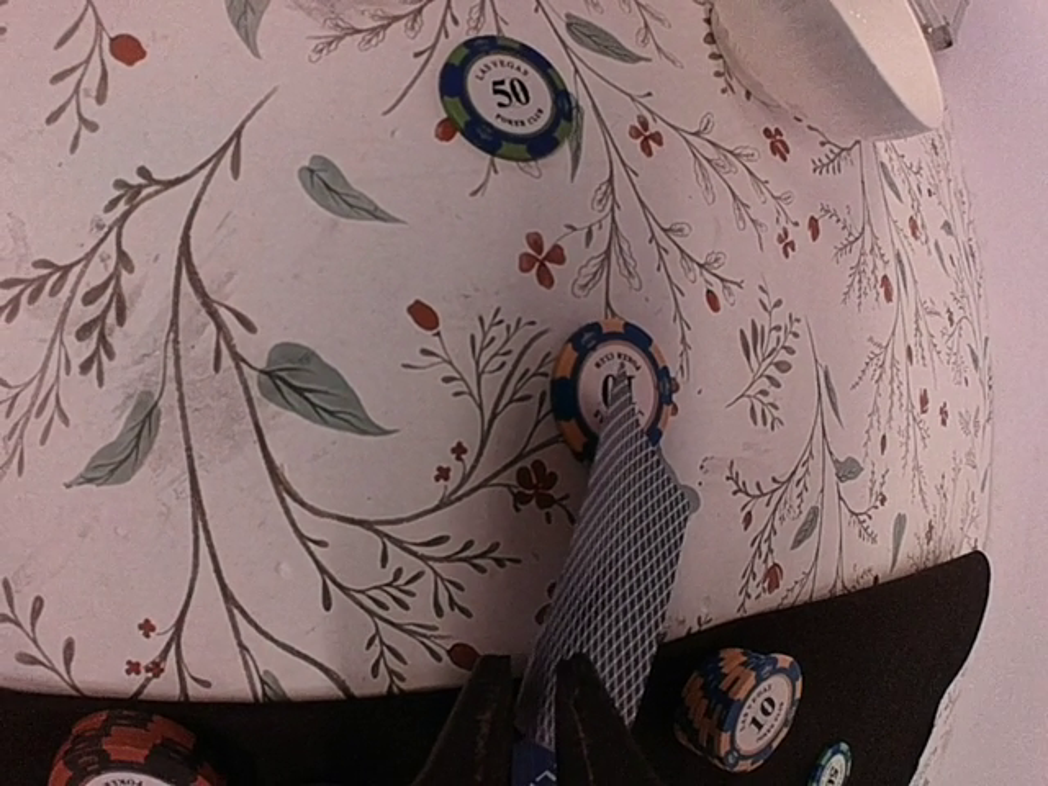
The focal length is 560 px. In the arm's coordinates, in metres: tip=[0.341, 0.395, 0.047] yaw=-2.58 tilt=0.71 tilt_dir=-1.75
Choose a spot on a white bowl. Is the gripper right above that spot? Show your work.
White bowl: pixel (845, 64)
Spot straight below the gripper: (456, 618)
Error right in the image ~ 0.106 m
Error up in the image ~ 0.153 m
Image right, in the arm's axes = (cos(yaw), sin(yaw)) = (cos(-2.58), sin(-2.58)) = (-0.846, -0.533)
Image up, in the arm's axes = (-sin(yaw), cos(yaw)) = (0.533, -0.846)
Move = error right * image right + error up * image up = 0.106 * (-0.846, -0.533) + 0.153 * (0.533, -0.846) = (-0.008, -0.186) m
New position = tip + move = (0.341, 0.395) + (-0.008, -0.186) = (0.333, 0.209) m
Distance to move = sqrt((-0.008)**2 + (-0.186)**2) = 0.186 m
Lined up (within 0.02 m)? 0.186 >= 0.02, so no
